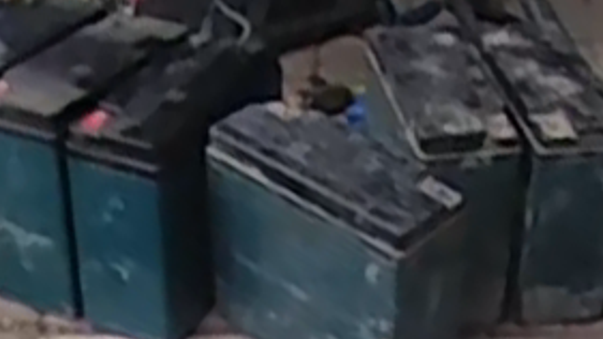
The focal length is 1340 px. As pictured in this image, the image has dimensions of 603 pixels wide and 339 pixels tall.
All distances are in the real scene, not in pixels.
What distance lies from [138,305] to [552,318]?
0.297m

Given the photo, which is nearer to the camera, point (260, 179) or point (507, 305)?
point (260, 179)

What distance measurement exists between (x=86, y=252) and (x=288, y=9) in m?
0.425

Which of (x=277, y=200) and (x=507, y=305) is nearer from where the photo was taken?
(x=277, y=200)

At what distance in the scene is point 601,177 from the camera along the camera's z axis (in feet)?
2.938

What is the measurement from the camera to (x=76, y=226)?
936mm

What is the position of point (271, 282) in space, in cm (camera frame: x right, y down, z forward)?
(-2.0, 7.7, 91.7)

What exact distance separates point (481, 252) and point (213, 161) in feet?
0.627

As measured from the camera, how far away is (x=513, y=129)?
0.899 m

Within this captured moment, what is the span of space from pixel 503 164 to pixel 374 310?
0.134 meters

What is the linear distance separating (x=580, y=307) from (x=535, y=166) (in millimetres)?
132

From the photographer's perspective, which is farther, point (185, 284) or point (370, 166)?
point (185, 284)

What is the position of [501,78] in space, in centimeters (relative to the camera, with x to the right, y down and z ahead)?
(14.1, -6.5, 94.6)

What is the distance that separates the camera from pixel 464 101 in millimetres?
913

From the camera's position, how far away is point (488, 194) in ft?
2.931

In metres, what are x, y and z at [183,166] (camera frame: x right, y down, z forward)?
(-0.077, -0.002, 0.900)

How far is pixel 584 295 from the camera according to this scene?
0.959 m

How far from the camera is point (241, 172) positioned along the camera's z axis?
88.0 centimetres

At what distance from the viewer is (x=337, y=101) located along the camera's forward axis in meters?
1.197

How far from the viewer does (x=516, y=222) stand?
3.028 feet

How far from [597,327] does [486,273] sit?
0.103 m
